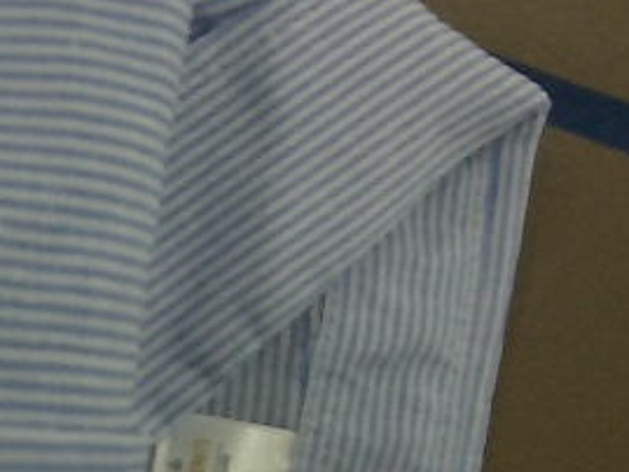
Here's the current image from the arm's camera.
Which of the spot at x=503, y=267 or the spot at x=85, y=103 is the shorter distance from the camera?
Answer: the spot at x=85, y=103
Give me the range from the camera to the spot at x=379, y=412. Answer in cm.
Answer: 19.1 cm
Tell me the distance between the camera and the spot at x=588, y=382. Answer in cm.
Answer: 20.9 cm
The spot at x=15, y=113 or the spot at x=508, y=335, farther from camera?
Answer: the spot at x=508, y=335
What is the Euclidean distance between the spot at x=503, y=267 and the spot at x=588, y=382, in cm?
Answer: 2.8 cm
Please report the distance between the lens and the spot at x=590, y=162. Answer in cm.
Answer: 21.6 cm
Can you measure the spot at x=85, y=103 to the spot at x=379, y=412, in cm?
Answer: 7.7 cm
